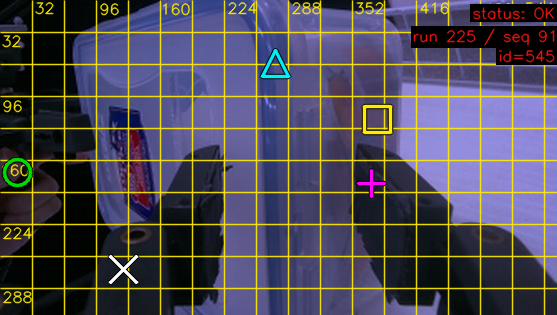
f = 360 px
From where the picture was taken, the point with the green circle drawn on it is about 237 millimetres away.
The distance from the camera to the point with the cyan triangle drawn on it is 84 millimetres.
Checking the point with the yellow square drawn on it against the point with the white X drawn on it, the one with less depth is the point with the white X drawn on it.
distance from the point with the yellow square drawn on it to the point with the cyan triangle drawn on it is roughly 50 millimetres
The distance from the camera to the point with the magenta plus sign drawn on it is 90 millimetres.
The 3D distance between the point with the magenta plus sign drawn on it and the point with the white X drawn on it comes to 59 millimetres.
